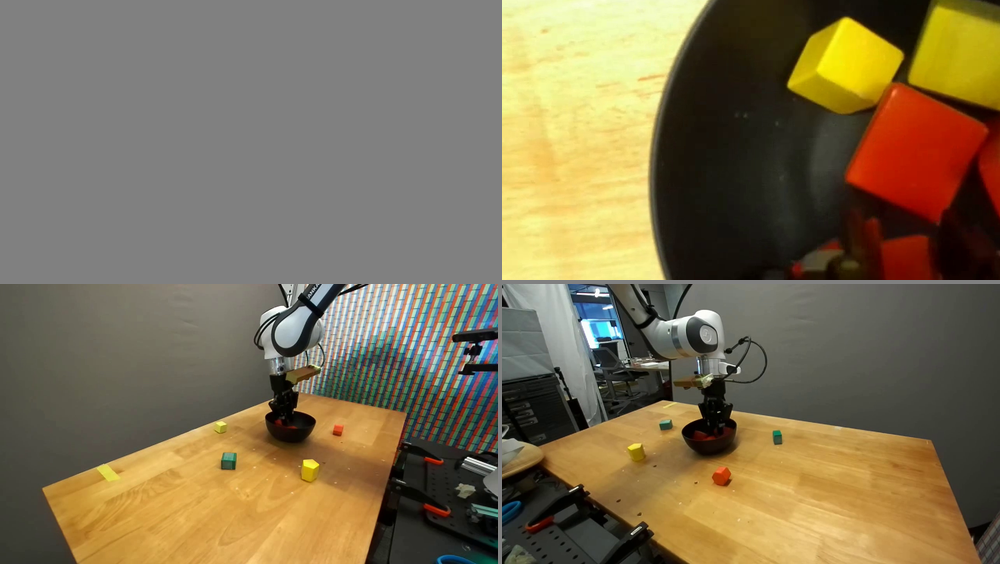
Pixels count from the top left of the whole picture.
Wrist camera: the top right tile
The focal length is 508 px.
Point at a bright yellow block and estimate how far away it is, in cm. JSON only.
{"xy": [848, 68], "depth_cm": 16.2}
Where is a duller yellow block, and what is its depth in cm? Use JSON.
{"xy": [976, 49], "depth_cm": 16.1}
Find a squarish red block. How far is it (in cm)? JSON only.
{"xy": [917, 150], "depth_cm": 16.2}
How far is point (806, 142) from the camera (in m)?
0.199
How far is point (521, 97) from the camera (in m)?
0.214
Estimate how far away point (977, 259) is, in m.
0.136
